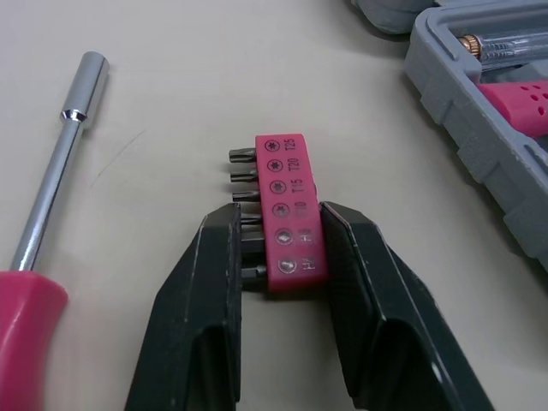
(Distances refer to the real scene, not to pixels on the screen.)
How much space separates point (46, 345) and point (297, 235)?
2.60 inches

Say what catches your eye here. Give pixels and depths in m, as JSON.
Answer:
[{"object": "pink bit holder", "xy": [290, 215], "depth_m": 0.091}, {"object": "screwdriver", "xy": [54, 167], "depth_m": 0.096}]

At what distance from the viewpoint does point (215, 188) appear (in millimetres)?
106

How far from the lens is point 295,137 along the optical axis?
10.3 centimetres

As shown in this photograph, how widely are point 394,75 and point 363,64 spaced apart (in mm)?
13

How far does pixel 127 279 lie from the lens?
9.0 cm

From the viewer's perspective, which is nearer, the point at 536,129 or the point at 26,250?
the point at 26,250

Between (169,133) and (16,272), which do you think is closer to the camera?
(16,272)

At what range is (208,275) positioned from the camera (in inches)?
2.54

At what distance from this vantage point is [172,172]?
10.8 cm

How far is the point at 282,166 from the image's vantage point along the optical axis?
9.8cm

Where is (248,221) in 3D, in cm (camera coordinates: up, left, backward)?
(-0.4, 0.7, -9.3)

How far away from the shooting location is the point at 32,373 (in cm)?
7.0

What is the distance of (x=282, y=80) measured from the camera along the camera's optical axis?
0.430 feet

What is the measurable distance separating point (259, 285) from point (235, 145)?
4.8 cm

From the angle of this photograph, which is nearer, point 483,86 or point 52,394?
point 52,394

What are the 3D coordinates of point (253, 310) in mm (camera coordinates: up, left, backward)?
(-28, 6, -88)

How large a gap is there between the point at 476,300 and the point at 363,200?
4.2 cm
